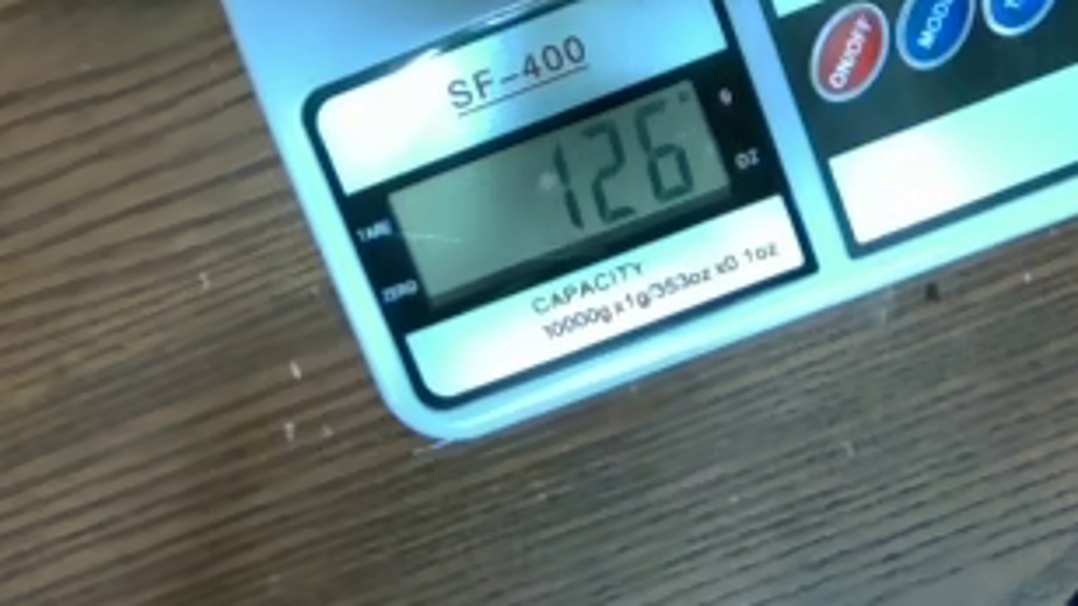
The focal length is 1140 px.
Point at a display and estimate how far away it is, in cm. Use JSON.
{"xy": [628, 166], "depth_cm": 18.2}
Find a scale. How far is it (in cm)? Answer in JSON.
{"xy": [691, 78], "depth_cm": 18.0}
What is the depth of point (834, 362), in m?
0.199
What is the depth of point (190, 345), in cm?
20.3
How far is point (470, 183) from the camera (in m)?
0.182
